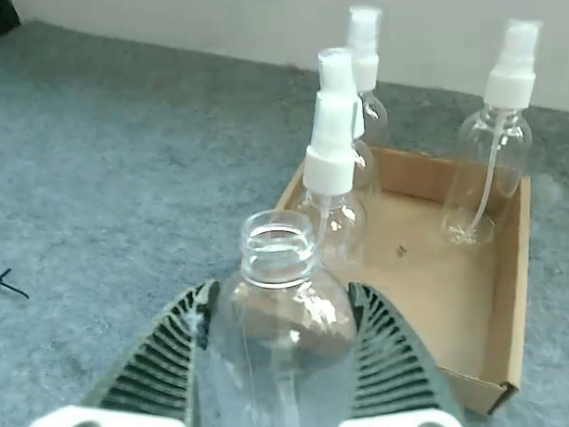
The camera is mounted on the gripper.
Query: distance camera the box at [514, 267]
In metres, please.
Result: about 0.239 m
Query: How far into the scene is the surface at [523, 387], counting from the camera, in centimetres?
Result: about 22.9 cm
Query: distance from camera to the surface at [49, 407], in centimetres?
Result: about 24.7 cm
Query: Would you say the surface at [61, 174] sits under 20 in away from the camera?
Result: yes
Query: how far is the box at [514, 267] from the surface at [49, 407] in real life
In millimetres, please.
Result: about 281 mm
